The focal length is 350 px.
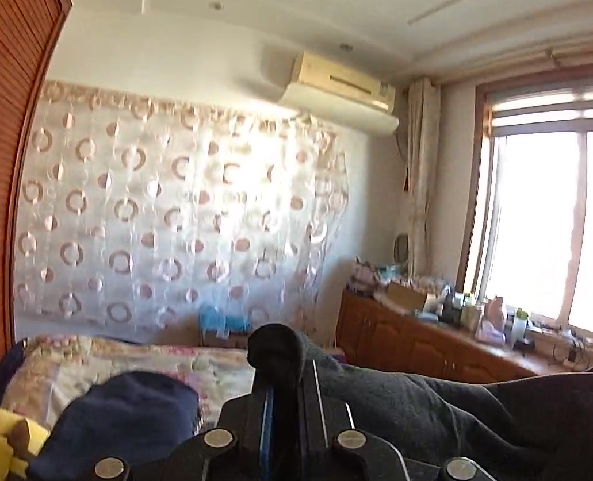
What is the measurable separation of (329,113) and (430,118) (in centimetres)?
72.1

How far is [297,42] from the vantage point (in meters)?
2.179

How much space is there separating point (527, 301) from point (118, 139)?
2.458 m

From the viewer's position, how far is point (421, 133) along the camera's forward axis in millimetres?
2266

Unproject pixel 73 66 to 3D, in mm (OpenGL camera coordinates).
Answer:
(-1306, 1101, -1647)

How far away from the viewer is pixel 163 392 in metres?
0.421

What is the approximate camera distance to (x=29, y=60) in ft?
2.470

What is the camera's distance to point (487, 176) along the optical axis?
1972 mm

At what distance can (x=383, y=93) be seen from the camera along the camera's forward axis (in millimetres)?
2318

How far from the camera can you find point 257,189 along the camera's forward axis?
7.060 feet

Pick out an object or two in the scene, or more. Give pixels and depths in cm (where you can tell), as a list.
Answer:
- navy cloth [122, 419]: 33.8 cm
- window [582, 224]
- dark grey garment [496, 414]

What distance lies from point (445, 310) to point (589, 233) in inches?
37.78

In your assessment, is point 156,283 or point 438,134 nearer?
point 156,283

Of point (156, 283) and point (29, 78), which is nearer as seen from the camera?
point (29, 78)

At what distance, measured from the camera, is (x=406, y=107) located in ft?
8.257

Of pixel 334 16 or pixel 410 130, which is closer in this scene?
pixel 334 16

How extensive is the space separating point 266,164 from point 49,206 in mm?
1332

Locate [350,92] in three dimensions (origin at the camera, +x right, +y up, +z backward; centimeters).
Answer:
(36.1, 99.5, -222.0)
